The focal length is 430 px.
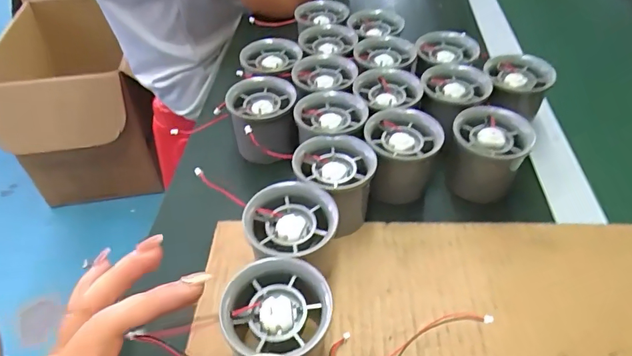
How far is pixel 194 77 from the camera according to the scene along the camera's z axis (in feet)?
2.518

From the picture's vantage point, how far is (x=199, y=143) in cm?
35.7

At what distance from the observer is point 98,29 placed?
4.451 ft

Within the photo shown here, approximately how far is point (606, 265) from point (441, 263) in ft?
0.334

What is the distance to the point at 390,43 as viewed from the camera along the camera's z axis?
0.409 m

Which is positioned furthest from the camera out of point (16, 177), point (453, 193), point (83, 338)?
point (16, 177)

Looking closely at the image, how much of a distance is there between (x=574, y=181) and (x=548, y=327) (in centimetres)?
18.7

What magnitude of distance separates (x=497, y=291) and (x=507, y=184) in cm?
9.2

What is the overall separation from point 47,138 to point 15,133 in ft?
0.228

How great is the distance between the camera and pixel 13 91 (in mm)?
997

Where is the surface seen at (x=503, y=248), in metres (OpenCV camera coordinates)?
(0.130, 0.049, 0.296)

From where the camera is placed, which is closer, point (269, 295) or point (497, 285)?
point (269, 295)

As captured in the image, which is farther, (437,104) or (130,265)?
(437,104)

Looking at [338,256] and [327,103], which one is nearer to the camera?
[338,256]

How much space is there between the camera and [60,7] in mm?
1307

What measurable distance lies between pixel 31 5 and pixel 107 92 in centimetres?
53.6

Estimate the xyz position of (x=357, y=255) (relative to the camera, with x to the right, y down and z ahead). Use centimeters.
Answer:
(2.9, 5.4, 29.8)

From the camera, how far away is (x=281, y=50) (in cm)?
40.9

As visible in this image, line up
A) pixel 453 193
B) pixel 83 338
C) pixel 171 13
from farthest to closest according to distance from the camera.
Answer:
pixel 171 13 → pixel 453 193 → pixel 83 338

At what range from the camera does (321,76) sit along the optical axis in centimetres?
38.5

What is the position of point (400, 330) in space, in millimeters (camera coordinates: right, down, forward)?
(52, 93, 262)

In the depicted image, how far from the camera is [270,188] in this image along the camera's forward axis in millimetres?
275

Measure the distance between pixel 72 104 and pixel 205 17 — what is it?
54.4cm
